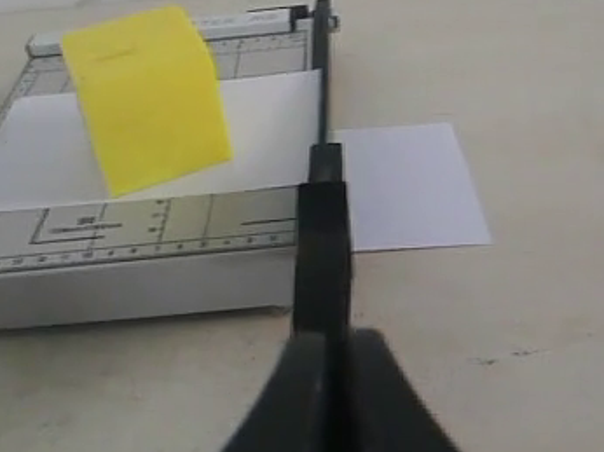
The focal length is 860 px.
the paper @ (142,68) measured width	6.1cm
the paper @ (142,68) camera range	37.9cm
